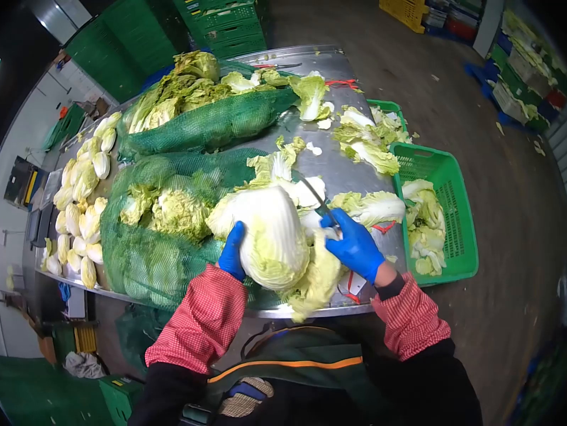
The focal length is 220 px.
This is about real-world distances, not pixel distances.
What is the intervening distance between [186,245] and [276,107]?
0.53 meters

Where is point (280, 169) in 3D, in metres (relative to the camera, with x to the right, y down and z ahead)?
(-0.008, -0.130, 0.634)

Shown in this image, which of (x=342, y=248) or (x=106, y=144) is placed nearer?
(x=342, y=248)

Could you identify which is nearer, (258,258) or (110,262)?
(258,258)

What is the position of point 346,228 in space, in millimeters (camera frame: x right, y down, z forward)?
(106, 25, 351)

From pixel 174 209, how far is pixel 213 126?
0.925ft

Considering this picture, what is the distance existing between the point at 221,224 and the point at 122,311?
1863mm

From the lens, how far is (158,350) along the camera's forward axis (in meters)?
0.27

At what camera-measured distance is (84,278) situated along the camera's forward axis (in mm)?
601

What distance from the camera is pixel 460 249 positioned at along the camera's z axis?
0.70 meters

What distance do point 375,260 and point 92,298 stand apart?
2755 mm

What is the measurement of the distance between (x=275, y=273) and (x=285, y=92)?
61.9 centimetres

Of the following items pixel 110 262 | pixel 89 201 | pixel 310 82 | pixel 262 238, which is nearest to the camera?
pixel 262 238

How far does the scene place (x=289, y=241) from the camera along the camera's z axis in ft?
1.16

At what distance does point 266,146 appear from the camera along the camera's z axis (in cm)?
68.3

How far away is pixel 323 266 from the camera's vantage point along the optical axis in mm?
388

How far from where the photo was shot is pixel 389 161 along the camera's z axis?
58.1 cm

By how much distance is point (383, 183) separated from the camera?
1.919 ft

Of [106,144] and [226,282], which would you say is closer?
[226,282]

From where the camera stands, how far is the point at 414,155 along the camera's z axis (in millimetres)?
795

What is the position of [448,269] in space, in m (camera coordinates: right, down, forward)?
(0.739, 0.241, 0.735)

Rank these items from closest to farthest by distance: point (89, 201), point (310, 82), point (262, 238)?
1. point (262, 238)
2. point (310, 82)
3. point (89, 201)

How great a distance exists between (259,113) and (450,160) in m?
0.84
